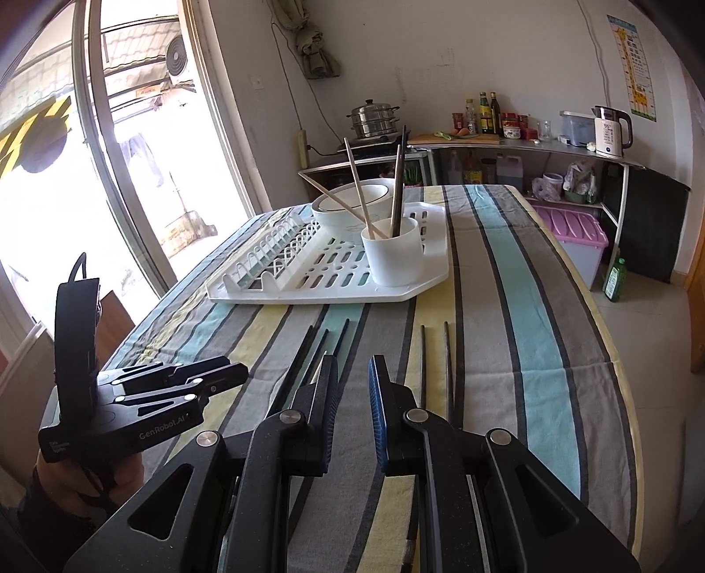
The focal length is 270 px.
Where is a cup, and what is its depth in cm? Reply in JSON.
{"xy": [395, 259], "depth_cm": 28.3}
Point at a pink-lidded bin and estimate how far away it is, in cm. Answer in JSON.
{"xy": [576, 229], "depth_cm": 93.3}
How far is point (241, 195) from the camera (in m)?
1.261
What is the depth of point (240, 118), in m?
1.012
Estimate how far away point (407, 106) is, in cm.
130.0
